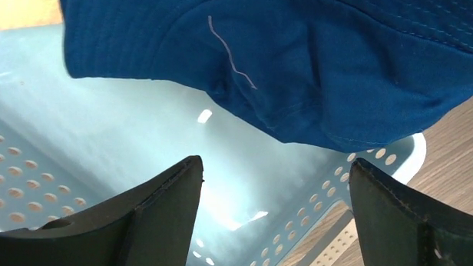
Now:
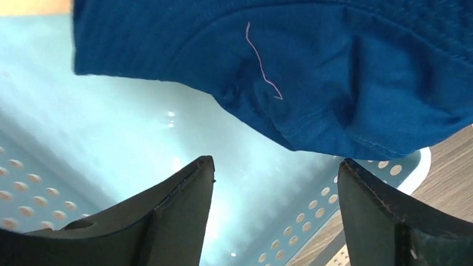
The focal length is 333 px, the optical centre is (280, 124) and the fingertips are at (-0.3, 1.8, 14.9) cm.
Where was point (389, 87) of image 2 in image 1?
[353, 72]
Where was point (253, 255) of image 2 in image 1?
[257, 250]
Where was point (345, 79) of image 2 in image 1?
[308, 68]
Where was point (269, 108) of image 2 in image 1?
[251, 99]
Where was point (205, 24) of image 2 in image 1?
[173, 21]
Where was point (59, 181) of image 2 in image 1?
[71, 179]
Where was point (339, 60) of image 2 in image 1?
[298, 47]
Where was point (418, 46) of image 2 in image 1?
[366, 25]
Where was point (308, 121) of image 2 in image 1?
[292, 113]
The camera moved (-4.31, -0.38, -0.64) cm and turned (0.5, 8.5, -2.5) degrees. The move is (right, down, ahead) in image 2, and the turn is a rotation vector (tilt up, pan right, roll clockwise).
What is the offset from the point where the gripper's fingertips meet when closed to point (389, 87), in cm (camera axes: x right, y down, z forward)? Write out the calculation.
In image 1: (353, 72)
Lens distortion: small
With the camera's turn undone = (353, 72) rotated by (-0.5, -8.5, 2.5) degrees = (305, 78)
Disparity in x = 305 − 389 = -84 px
Pixels from centre = 305 − 280 = 25 px
Depth = (focal length × move right − pixels from centre × move ahead) / disparity = (333 × (-4.31) − 25 × (-0.64)) / (-84) = (-1435.23 − (-16)) / (-84) = -1419.23 / (-84) = 16.9 cm
Right of the camera = (x − centre x) × depth / focal length = (389 − 280) × 16.9 / 333 = 5.5 cm
Down from the camera = (y − centre y) × depth / focal length = (87 − 124) × 16.9 / 333 = -1.9 cm
Offset = (right, down, depth) − fingertips = (5.5, -1.9, 16.9) − (-0.3, 1.8, 14.9) = (5.8, -3.7, 2.0) cm
Between the fingers? no
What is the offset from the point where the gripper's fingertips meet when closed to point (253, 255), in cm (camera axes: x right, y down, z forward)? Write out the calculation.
In image 1: (257, 250)
Lens distortion: small
With the camera's turn undone = (257, 250) rotated by (-0.5, -8.5, 2.5) degrees = (201, 254)
Disparity in x = 201 − 253 = -52 px
Pixels from centre = 201 − 280 = -79 px
Depth = (focal length × move right − pixels from centre × move ahead) / disparity = (333 × (-4.31) − (-79) × (-0.64)) / (-52) = (-1435.23 − 50.56) / (-52) = -1485.79 / (-52) = 28.6 cm
Right of the camera = (x − centre x) × depth / focal length = (253 − 280) × 28.6 / 333 = -2.3 cm
Down from the camera = (y − centre y) × depth / focal length = (255 − 124) × 28.6 / 333 = 11.3 cm
Offset = (right, down, depth) − fingertips = (-2.3, 11.3, 28.6) − (-0.3, 1.8, 14.9) = (-2.0, 9.5, 13.7) cm
Between the fingers? no
